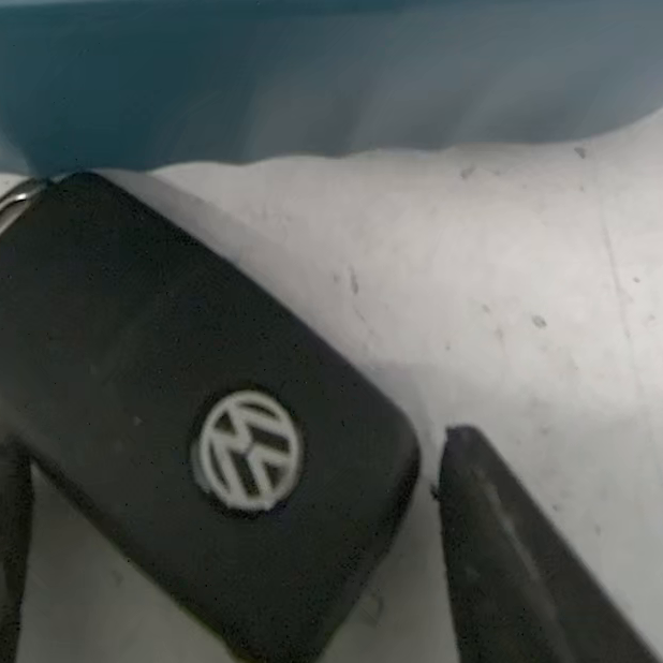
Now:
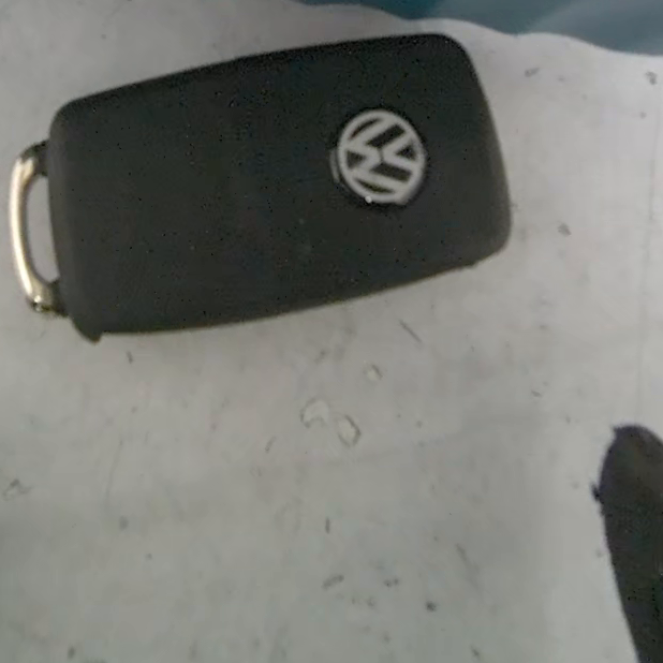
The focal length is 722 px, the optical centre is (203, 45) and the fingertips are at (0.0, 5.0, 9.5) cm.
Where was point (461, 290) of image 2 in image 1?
[453, 410]
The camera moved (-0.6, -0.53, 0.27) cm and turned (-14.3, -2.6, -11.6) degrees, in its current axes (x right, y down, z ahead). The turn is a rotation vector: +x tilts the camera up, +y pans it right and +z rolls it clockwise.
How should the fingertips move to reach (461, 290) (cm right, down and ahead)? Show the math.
Same point in image 1: (453, 410)
Lens distortion: small, but non-square pixels can throw off triangulation
Depth by eye ≈ 10.2 cm
Right of the camera ≈ 3.6 cm
Down from the camera ≈ 3.2 cm
From the fingertips = (right, down, depth) - fingertips = (3.6, 3.2, 10.2) - (0.0, 5.0, 9.5) = (3.6, -1.8, 0.7) cm
If I closed now, would that point be between the fingertips? maybe
